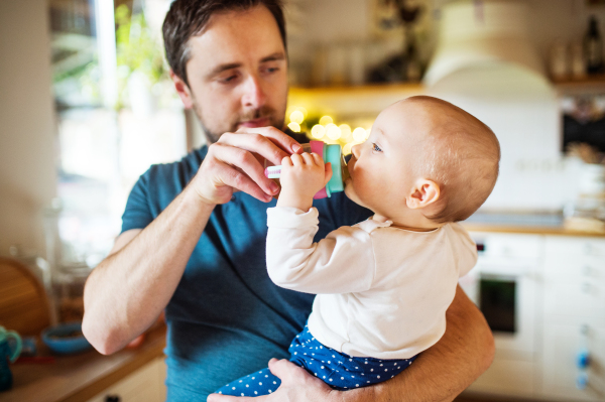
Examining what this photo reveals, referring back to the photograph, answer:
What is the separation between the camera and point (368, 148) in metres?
0.87

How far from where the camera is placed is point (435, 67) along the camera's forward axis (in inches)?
129

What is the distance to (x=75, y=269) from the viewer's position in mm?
1722

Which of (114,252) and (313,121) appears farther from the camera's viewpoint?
(313,121)

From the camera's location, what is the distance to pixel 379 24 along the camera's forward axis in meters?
3.96

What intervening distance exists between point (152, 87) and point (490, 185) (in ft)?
7.36

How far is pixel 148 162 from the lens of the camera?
3002 millimetres

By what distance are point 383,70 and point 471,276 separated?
1843mm

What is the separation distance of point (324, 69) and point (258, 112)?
2996mm

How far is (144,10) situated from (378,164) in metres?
2.47

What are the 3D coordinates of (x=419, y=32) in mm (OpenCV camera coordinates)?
(1021, -1463, 3854)

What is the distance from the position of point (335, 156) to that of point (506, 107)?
128 inches

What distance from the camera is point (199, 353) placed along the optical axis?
3.56 feet

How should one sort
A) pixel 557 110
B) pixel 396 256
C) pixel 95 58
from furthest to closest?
pixel 557 110
pixel 95 58
pixel 396 256

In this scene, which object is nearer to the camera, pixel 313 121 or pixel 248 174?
pixel 248 174

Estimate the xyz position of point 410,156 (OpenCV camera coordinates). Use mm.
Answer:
(201, -82, 824)

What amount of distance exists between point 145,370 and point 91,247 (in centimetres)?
79

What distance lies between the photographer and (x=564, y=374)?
293 centimetres

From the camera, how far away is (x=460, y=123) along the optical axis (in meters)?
0.82

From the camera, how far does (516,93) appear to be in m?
3.54

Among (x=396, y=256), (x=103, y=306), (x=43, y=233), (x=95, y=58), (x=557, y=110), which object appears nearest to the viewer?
(x=396, y=256)

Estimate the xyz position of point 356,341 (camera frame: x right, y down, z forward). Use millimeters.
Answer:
(101, 263, 833)

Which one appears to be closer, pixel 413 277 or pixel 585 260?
pixel 413 277
